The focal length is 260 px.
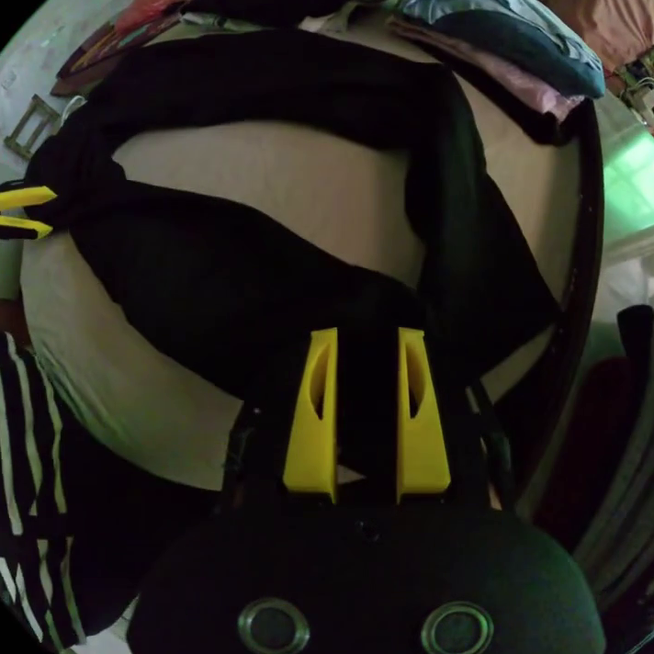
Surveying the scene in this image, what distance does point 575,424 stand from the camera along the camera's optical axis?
5.80 inches

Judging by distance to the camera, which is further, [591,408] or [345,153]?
[345,153]

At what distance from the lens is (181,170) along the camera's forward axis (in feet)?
0.882

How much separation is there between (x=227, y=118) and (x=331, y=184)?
0.179 meters

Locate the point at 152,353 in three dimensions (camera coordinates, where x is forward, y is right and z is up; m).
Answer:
(0.258, -0.197, -0.027)

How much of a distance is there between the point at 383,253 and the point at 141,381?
0.302m

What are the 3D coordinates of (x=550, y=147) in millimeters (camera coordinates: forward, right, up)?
(228, 311, 270)

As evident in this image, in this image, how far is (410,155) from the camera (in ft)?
0.790

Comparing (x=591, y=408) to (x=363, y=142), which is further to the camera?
(x=363, y=142)

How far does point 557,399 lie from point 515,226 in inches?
7.34

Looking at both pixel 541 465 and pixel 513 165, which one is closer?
pixel 541 465

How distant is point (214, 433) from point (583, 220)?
500 millimetres

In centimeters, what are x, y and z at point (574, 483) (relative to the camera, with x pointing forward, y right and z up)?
(12.5, 20.3, -13.3)

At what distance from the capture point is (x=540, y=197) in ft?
0.738

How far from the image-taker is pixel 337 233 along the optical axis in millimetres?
246

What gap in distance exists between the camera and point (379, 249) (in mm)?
240

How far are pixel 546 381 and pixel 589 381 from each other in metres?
0.049

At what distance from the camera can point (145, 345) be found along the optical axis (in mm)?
259

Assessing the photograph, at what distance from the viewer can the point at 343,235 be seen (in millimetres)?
245

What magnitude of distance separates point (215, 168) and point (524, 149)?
0.398 m

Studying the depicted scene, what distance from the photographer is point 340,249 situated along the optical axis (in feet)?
0.800
